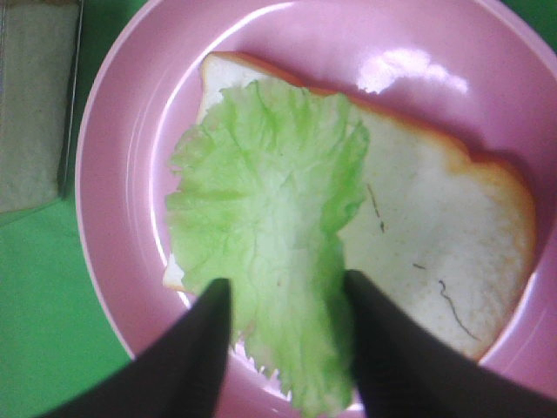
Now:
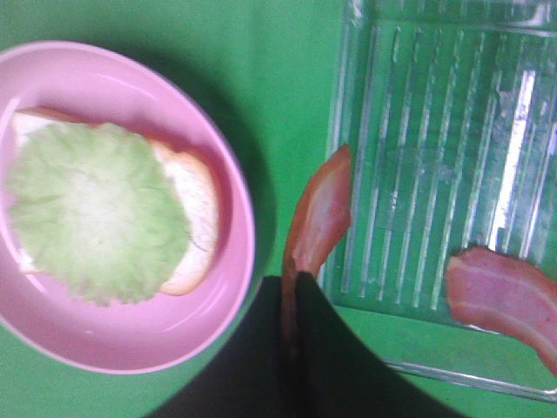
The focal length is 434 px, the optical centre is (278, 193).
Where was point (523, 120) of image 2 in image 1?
out of view
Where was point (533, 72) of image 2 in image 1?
out of view
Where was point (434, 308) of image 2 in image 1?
out of view
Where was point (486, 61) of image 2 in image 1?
out of view
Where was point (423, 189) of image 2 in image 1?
out of view
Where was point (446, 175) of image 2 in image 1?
out of view
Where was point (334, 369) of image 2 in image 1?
on the gripper
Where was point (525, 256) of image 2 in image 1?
out of view
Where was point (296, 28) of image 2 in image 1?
out of view
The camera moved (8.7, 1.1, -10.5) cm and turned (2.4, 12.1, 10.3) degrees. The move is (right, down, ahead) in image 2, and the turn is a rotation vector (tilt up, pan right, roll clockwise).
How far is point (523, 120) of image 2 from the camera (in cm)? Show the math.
Match in image 1: out of view, so can't triangulate
Depth by eye ~ 23.5 cm
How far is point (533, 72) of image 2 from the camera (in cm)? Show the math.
Match in image 1: out of view, so can't triangulate
Depth by eye ~ 22.9 cm
